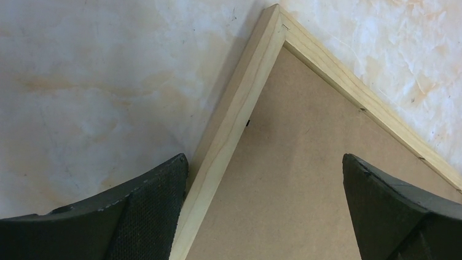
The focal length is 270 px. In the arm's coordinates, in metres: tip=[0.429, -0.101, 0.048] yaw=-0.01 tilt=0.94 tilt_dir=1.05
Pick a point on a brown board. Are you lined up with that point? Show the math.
Brown board: at (276, 229)
Going straight down, the gripper lands at: (244, 154)
Offset right in the picture ~ 0.028 m
Offset up in the picture ~ -0.059 m
Picture right, in the arm's axes = (cos(yaw), sin(yaw)) = (cos(-0.01), sin(-0.01)) = (1.000, -0.010)
Picture up, in the arm's axes = (-sin(yaw), cos(yaw)) = (0.010, 1.000)
Move = offset right * picture right + offset up * picture up = 0.028 * (1.000, -0.010) + (-0.059) * (0.010, 1.000) = (0.027, -0.059) m
Goal = tip + move = (0.429, -0.101) + (0.027, -0.059) = (0.456, -0.160) m
Length of the move = sqrt(0.027**2 + (-0.059)**2) = 0.065 m
Lined up (within 0.02 m)? 0.065 >= 0.02, so no
